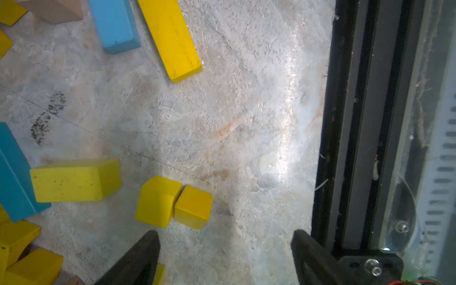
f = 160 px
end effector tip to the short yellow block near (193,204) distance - 2 inches
